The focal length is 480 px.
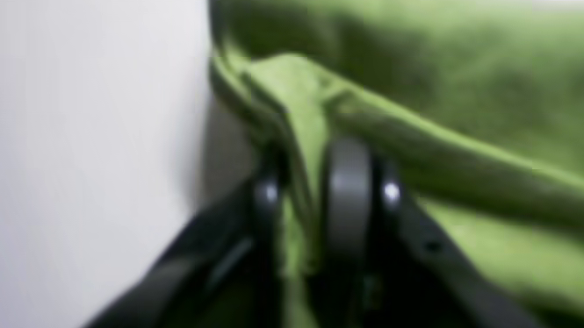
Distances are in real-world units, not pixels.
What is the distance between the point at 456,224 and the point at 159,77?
101mm

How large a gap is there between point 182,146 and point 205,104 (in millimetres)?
15

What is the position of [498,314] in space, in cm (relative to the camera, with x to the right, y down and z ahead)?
(3.0, 2.2, 6.6)

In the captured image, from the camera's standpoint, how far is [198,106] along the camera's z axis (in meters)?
0.151

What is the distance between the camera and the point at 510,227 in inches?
5.02

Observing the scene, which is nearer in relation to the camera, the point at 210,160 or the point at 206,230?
the point at 206,230

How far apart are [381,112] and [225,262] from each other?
2.45 inches

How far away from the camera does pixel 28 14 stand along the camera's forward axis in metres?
0.165

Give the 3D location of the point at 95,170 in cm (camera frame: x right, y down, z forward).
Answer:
(-6.0, 0.2, 15.1)

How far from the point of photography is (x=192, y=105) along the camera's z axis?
0.151 meters

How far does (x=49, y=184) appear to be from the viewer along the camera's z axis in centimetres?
15.2

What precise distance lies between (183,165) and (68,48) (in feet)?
0.181

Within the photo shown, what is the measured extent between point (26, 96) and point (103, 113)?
26 mm

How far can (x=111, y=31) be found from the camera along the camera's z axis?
0.527 feet

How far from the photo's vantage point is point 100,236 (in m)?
0.146

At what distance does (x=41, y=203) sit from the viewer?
151 millimetres

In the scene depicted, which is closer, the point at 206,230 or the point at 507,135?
the point at 206,230

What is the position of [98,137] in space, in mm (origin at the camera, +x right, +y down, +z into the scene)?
(-60, -8, 153)

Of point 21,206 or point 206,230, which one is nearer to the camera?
point 206,230

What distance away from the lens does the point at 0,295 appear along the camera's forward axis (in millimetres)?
147

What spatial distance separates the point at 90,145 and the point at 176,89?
1.25 inches
